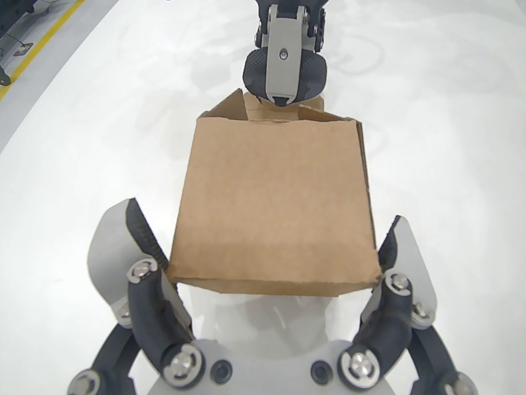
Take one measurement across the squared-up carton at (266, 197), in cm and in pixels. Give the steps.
Physical size ≈ 8.2 cm
Endpoints: (184, 183), (371, 217)
Size in pixels = √((371 − 184)² + (217 − 183)²) = 190 px
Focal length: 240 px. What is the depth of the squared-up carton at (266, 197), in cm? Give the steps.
Distance from the camera = focal length × physical size / size in pixels = 240 × 8.2 / 190 = 10.4 cm
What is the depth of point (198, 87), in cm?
24.2
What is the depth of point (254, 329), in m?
0.151
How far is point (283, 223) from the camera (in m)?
0.096
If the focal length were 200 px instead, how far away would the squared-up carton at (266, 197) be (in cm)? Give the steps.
Distance from the camera = focal length × physical size / size in pixels = 200 × 8.2 / 190 = 8.6 cm
